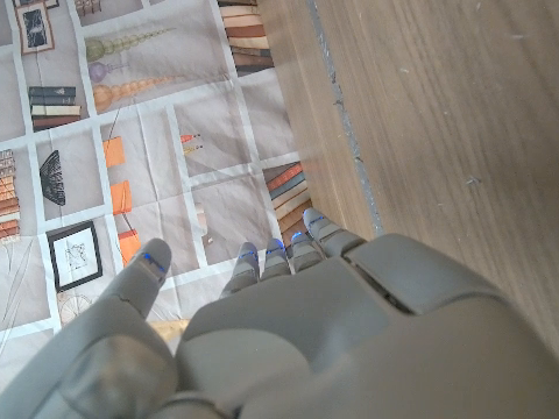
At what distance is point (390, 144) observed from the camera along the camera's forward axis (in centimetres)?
21.4

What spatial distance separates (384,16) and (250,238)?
38.7 cm

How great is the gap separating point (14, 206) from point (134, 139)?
0.894ft

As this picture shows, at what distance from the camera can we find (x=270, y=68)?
1.879 ft

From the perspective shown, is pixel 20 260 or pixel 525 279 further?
pixel 20 260

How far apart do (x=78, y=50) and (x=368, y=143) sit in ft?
2.209

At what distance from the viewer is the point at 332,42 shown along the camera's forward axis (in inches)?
10.61

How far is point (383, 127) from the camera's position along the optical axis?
8.57 inches

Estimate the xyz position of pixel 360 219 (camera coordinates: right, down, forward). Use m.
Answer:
(0.093, 0.011, 0.311)

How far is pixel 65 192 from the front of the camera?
50.6cm

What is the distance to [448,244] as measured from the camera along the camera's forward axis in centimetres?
17.7

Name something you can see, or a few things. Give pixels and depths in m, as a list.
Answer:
- printed bookshelf backdrop (69, 139): 0.525 m

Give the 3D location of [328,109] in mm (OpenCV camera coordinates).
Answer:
(58, -110, 321)

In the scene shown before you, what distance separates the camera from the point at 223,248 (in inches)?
19.67

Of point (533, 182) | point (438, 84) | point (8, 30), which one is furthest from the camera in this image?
point (8, 30)

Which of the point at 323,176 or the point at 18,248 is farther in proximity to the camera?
the point at 18,248

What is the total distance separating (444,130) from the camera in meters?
0.157

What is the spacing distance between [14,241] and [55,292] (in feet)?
0.432
